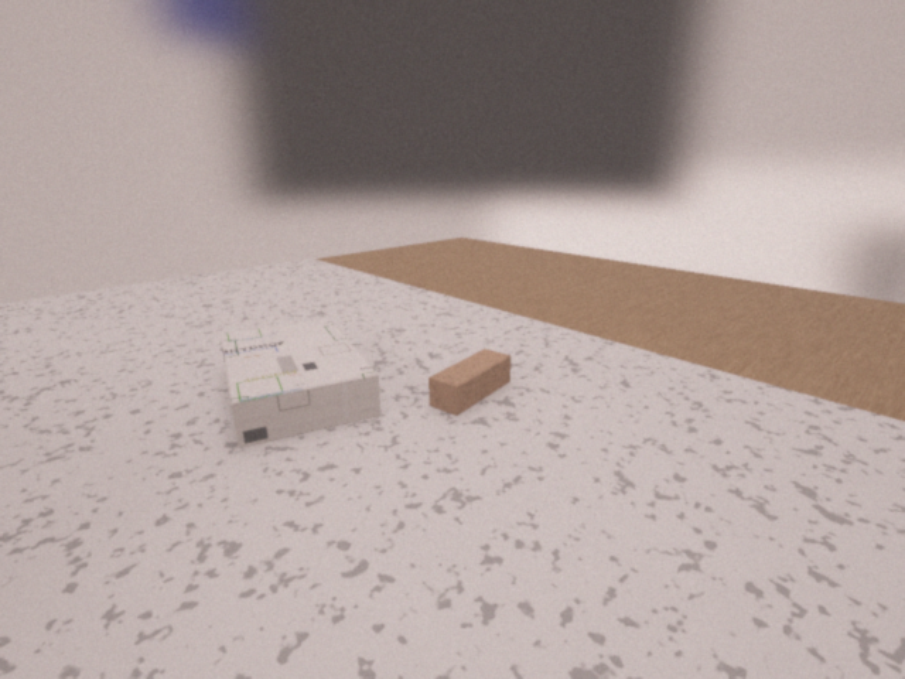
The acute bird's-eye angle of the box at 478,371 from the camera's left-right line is 52 deg.
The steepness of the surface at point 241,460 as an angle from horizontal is 0 deg.
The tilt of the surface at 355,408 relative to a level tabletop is 90 deg.
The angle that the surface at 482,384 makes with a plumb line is 0 deg.
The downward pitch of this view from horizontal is 20 deg.
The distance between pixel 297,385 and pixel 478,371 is 0.089 m.
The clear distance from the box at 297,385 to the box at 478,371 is 0.025 m.
